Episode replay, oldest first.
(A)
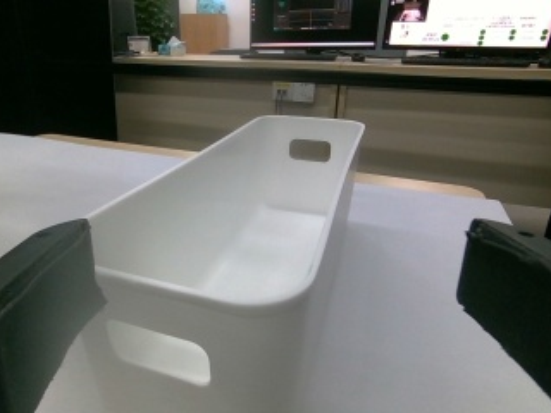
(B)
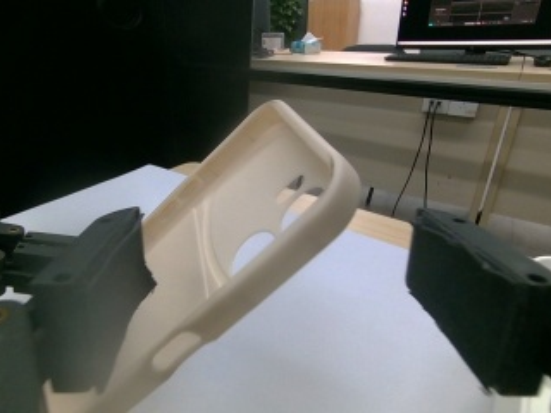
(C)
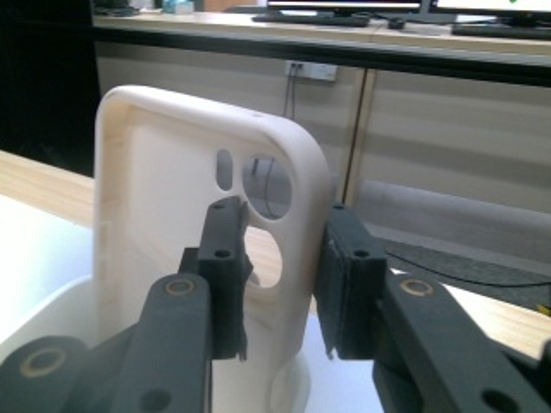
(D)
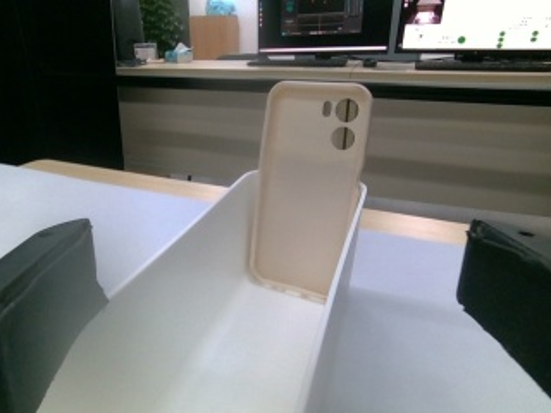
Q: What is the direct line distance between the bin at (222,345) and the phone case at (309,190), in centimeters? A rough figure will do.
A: 14 cm
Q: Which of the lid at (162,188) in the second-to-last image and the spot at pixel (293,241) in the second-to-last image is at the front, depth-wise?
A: the spot at pixel (293,241) in the second-to-last image
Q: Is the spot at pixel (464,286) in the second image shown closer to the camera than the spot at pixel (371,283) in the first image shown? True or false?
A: true
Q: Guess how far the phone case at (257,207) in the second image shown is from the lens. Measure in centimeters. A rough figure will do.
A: 15 cm
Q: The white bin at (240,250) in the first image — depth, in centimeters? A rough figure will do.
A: 31 cm
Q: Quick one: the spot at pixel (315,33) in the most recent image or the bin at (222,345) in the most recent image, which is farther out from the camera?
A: the spot at pixel (315,33) in the most recent image
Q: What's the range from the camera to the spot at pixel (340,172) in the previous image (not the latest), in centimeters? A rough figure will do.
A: 144 cm
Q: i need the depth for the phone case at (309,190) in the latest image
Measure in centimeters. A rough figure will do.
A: 31 cm
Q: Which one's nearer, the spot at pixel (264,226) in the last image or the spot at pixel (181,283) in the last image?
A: the spot at pixel (181,283) in the last image
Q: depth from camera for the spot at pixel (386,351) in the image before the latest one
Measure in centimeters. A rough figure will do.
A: 7 cm
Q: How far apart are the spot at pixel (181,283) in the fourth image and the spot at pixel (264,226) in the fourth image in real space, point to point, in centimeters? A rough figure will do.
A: 11 cm
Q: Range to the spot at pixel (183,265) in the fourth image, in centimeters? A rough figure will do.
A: 22 cm
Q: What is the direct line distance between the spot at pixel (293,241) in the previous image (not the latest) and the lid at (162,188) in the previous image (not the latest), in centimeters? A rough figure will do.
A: 5 cm
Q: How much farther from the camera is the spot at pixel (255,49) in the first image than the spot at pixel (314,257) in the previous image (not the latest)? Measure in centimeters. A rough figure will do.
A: 180 cm
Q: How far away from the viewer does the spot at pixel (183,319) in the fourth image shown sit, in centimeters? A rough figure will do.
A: 23 cm
